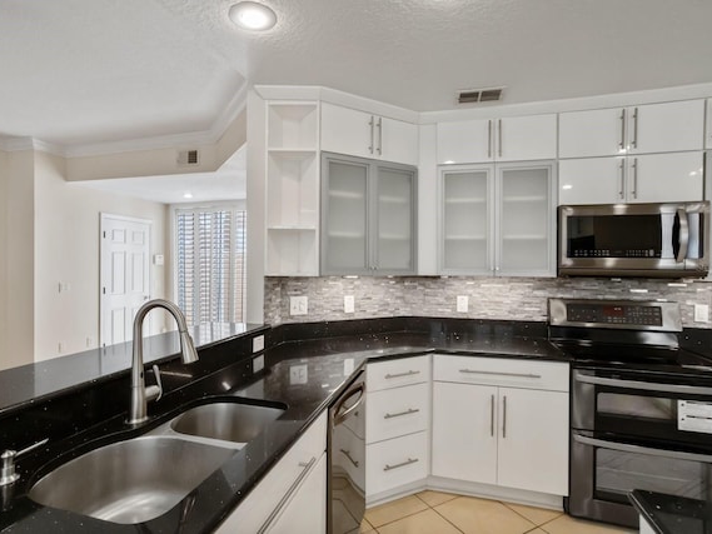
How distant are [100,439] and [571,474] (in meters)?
2.37

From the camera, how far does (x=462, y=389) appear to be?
2454mm

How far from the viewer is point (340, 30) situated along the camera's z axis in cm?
188

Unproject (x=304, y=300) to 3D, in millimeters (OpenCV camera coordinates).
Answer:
(-361, 236, 2741)

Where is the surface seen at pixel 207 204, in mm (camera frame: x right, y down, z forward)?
(-2221, -931, 5798)

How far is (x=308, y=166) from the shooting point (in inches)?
101

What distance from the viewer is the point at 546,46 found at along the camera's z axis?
79.7 inches

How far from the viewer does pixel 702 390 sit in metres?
2.06

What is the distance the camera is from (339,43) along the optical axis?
78.1 inches

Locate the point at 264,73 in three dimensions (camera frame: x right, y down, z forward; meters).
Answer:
(-0.54, -1.14, 2.31)

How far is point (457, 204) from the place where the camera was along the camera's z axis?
114 inches

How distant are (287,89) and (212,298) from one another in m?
4.07

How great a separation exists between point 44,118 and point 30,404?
361cm

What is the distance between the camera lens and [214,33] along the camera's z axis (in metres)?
1.89

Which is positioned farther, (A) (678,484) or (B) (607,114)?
(B) (607,114)

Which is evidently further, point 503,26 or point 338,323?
point 338,323

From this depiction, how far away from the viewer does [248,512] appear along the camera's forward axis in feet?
3.00

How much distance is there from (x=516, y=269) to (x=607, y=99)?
47.8 inches

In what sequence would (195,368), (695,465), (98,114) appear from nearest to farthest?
(195,368), (695,465), (98,114)

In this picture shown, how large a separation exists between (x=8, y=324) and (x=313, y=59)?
4398mm

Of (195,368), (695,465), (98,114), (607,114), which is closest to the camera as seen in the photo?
(195,368)

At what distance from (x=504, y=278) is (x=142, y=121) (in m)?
3.47

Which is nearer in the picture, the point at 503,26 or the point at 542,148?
the point at 503,26
